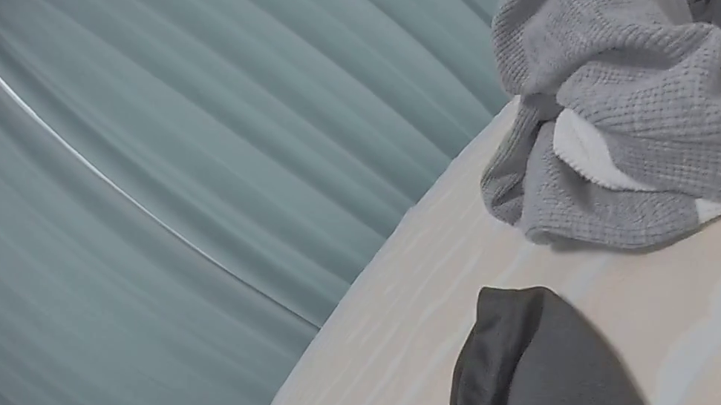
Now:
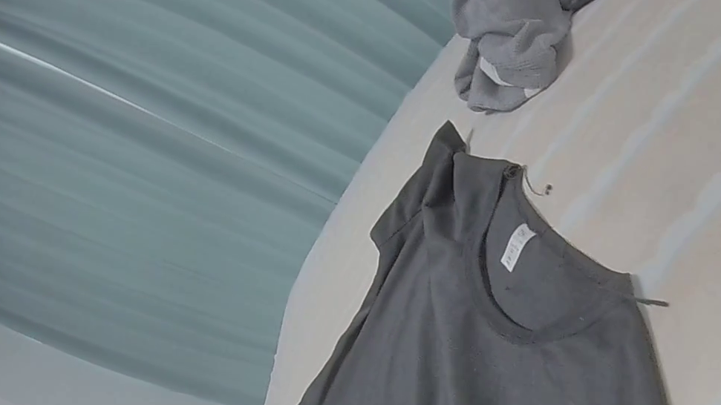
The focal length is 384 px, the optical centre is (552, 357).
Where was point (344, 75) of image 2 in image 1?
[343, 183]
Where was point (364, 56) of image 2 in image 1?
[366, 163]
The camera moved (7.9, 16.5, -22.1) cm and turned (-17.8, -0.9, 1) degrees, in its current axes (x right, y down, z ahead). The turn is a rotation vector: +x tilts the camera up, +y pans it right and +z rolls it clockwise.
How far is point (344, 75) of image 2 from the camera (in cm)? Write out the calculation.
Match in image 1: (343, 183)
Lens distortion: too large to triangulate
Estimated depth ≈ 110.2 cm
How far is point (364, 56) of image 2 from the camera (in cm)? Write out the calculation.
Match in image 1: (366, 163)
Lens distortion: too large to triangulate
Estimated depth ≈ 107.5 cm
